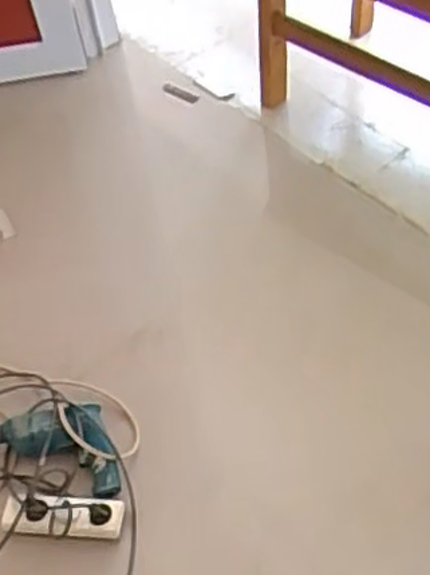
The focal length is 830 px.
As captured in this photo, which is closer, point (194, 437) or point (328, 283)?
point (194, 437)

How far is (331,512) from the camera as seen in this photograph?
57.90 inches

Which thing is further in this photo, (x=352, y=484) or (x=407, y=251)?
(x=407, y=251)

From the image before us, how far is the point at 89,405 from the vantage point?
1.46m

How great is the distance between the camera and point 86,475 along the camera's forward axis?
4.472ft

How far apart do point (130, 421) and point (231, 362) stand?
24.9cm

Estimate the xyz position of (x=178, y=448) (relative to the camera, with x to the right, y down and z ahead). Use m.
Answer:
(-0.068, 0.306, 1.558)

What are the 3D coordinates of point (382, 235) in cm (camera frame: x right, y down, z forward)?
(35.9, -11.1, 176.2)

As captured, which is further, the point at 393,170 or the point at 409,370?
the point at 393,170

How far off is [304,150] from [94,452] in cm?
97.2

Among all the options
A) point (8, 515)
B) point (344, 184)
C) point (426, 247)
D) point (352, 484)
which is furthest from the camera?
point (344, 184)

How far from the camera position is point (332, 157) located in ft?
6.27

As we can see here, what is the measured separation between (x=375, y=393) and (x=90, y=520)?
1.968 feet

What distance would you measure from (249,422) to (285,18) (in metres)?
0.92

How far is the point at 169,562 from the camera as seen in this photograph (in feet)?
4.61

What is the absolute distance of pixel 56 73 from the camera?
206.7 cm

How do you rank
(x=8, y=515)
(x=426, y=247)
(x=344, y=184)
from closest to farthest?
1. (x=8, y=515)
2. (x=426, y=247)
3. (x=344, y=184)

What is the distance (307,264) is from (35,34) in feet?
2.60

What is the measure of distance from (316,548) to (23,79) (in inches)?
52.29

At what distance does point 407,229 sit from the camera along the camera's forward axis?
170.3cm

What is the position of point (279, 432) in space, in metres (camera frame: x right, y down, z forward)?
(0.122, 0.275, 1.545)

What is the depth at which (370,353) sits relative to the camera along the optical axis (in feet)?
5.46

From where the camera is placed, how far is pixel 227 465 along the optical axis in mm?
1539
